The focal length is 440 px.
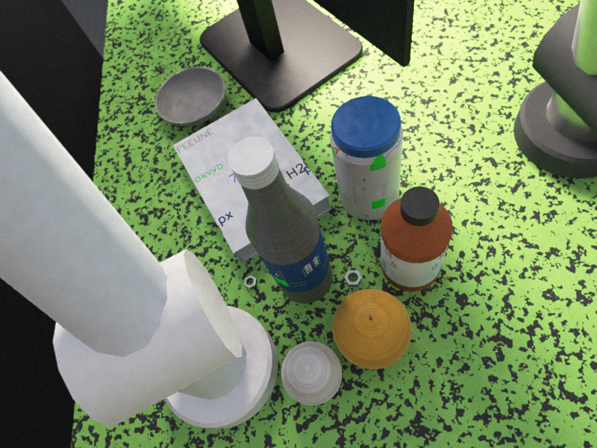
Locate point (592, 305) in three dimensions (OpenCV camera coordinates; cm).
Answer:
(28.2, 7.9, 42.1)

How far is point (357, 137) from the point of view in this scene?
387 millimetres

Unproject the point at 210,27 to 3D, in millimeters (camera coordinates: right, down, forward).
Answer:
(-137, -307, 683)

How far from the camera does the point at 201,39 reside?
67.4 cm

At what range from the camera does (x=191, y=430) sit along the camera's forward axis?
431 mm

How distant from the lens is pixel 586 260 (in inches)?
17.35

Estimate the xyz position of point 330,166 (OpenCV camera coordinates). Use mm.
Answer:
(40, -71, 542)

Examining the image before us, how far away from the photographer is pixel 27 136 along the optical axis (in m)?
0.197

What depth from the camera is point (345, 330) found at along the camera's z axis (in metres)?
0.390

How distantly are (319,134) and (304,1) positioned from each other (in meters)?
0.251

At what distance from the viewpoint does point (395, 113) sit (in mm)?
392

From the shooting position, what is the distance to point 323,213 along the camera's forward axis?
51.4cm

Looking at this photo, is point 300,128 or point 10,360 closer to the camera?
point 300,128

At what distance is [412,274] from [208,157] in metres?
0.285

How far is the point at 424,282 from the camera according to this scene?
17.12 inches

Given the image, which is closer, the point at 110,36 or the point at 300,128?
the point at 300,128

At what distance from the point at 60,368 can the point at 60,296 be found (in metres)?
0.068

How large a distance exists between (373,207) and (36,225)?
33.2 centimetres

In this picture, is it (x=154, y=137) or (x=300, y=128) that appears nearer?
(x=300, y=128)

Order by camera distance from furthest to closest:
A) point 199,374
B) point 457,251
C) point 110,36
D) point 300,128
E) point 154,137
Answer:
1. point 110,36
2. point 154,137
3. point 300,128
4. point 457,251
5. point 199,374

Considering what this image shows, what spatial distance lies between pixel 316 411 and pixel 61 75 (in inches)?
44.31

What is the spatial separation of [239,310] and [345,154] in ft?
0.617

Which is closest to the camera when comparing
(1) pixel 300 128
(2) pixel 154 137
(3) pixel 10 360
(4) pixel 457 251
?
(4) pixel 457 251
